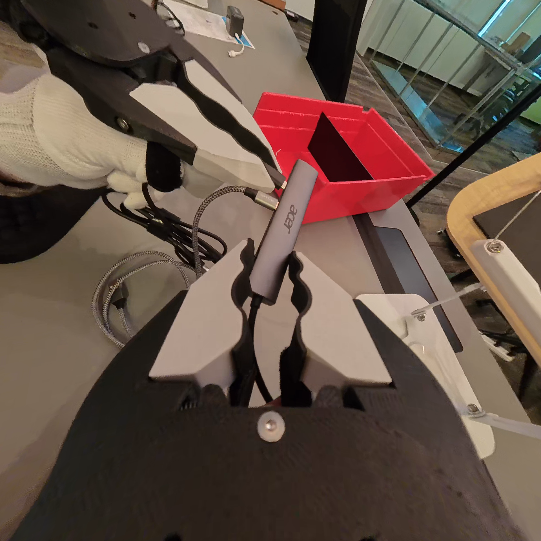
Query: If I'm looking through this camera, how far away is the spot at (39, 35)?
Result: 10.9 cm
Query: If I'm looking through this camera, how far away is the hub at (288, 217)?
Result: 15.3 cm
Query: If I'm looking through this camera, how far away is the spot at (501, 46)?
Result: 399.9 cm
